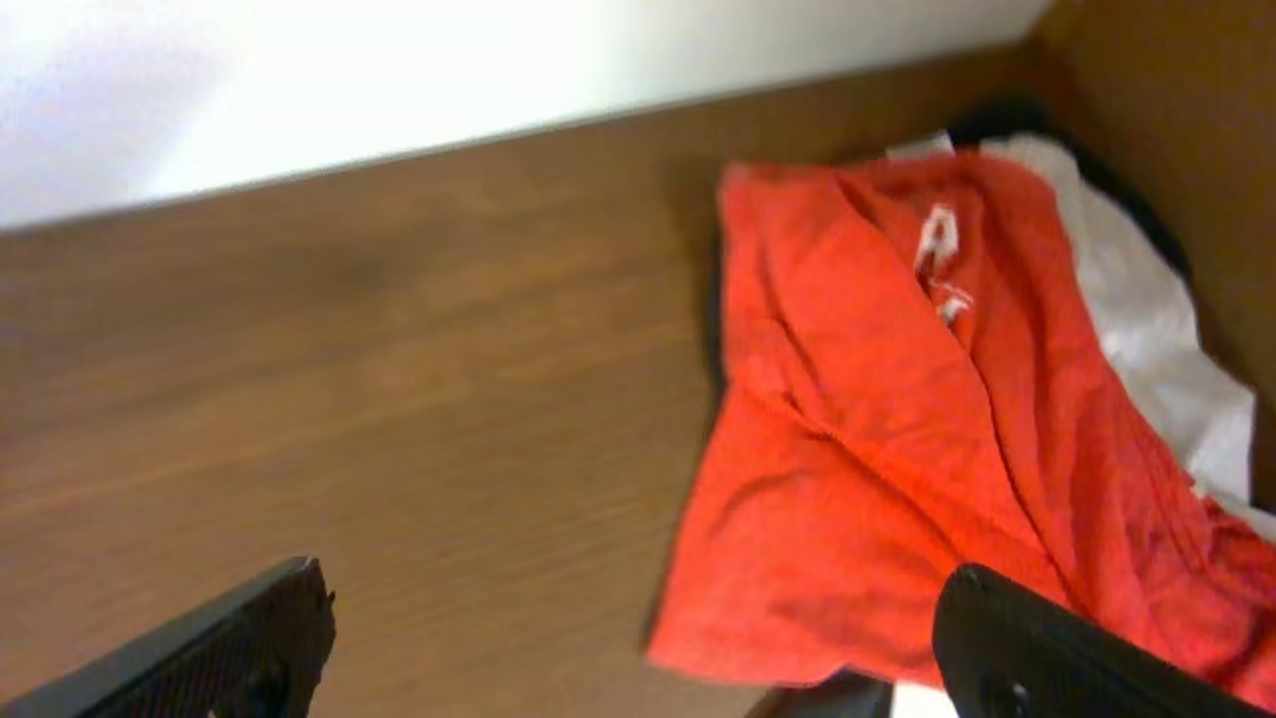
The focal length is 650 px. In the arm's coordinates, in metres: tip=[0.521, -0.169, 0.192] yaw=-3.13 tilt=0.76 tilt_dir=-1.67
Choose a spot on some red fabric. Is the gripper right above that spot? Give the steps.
Red fabric: at (928, 445)
Where the gripper would land: (582, 582)
Error right in the image ≈ 0.151 m
Error up in the image ≈ 0.059 m
Image right, in the arm's axes = (cos(yaw), sin(yaw)) = (cos(-3.13), sin(-3.13)) = (-1.000, -0.012)
Image up, in the arm's axes = (-sin(yaw), cos(yaw)) = (0.012, -1.000)
Move = error right * image right + error up * image up = 0.151 * (-1.000, -0.012) + 0.059 * (0.012, -1.000) = (-0.150, -0.061) m
Goal = tip + move = (0.521, -0.169) + (-0.150, -0.061) = (0.371, -0.230) m
Distance to move = sqrt((-0.150)^2 + (-0.061)^2) = 0.162 m
Lined up (within 0.02 m)? 0.162 >= 0.02, so no
